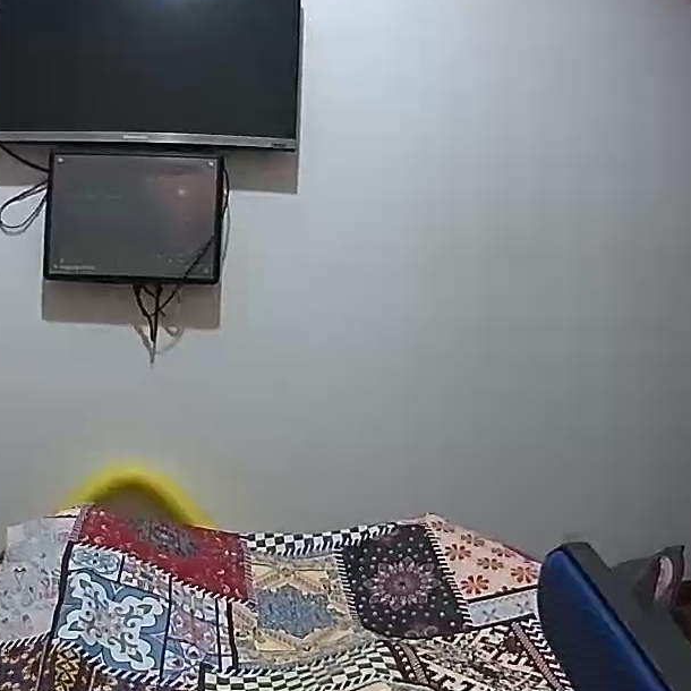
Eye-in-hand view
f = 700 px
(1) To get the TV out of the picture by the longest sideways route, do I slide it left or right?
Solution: right
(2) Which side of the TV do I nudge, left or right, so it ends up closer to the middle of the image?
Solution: left
